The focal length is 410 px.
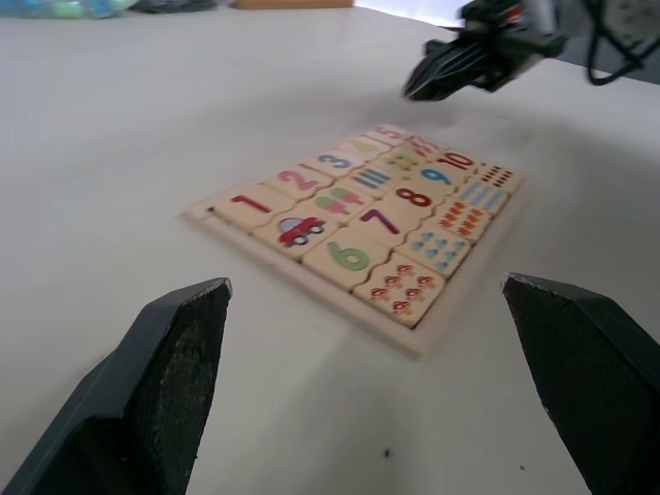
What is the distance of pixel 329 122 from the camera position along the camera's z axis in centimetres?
31.7

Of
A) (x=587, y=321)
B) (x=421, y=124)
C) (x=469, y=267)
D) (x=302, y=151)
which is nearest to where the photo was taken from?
(x=587, y=321)

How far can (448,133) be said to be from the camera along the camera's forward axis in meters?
0.340

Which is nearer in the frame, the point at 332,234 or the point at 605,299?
the point at 605,299

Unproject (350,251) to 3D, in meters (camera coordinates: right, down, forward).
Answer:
(0.009, 0.002, 0.183)

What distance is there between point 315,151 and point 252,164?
49mm

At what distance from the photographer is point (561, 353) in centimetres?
7.8

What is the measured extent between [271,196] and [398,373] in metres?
0.113

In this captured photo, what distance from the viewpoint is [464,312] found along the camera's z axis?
167mm

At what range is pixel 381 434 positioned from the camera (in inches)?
4.71

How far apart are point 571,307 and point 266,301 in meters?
0.105

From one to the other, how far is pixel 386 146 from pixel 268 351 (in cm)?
19.4

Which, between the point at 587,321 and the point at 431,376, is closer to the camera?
the point at 587,321

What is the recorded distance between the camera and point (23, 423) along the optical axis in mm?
105

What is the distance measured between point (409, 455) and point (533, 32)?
0.947 feet

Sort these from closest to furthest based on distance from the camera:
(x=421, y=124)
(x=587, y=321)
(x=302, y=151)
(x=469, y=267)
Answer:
(x=587, y=321) → (x=469, y=267) → (x=302, y=151) → (x=421, y=124)

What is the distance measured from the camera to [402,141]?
0.983ft

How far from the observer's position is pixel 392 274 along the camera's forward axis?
0.174 meters

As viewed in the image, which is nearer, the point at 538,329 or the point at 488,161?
the point at 538,329

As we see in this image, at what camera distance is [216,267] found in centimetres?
16.4

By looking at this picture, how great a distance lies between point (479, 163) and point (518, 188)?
33 millimetres

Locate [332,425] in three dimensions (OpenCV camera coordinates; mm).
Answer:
(1, 53, 119)

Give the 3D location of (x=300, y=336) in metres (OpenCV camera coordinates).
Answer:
(-0.010, 0.032, 0.143)
